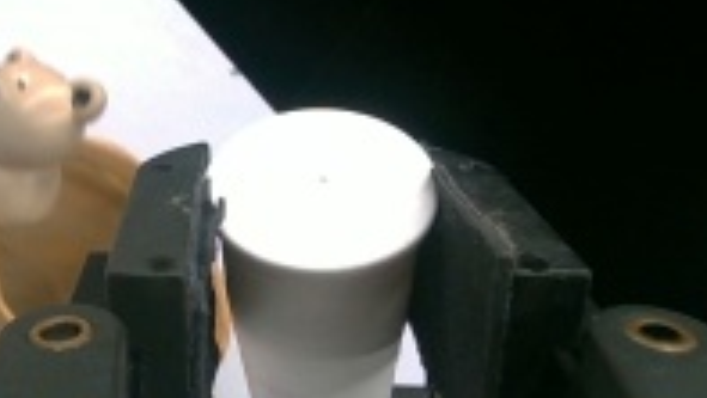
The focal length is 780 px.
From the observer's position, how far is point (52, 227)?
215mm

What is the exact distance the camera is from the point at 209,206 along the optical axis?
9.8 centimetres

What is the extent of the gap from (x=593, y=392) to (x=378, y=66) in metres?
0.994

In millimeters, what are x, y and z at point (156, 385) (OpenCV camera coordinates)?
(-20, 19, 77)

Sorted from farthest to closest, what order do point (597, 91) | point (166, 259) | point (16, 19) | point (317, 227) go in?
point (597, 91) > point (16, 19) > point (317, 227) > point (166, 259)

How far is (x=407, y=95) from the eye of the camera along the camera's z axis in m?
1.044

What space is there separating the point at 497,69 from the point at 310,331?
928mm

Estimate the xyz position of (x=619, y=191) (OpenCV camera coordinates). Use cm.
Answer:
(30.5, -0.8, 97.0)

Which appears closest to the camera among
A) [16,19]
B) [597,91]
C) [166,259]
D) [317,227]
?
[166,259]

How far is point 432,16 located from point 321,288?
950 mm

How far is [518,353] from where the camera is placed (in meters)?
0.081

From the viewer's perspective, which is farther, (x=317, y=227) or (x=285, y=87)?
(x=285, y=87)

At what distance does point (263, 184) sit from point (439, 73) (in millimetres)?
939

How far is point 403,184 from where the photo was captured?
105 millimetres

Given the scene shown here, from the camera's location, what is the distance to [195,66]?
17.18 inches

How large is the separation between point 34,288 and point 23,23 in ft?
0.599

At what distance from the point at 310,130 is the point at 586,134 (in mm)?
900

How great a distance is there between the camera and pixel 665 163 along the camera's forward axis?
0.944 meters

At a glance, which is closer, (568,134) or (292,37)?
(568,134)

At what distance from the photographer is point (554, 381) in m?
0.082

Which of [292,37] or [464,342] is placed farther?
[292,37]

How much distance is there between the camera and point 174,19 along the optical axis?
45.6cm

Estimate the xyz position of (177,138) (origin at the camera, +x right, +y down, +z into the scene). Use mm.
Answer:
(-87, -30, 376)
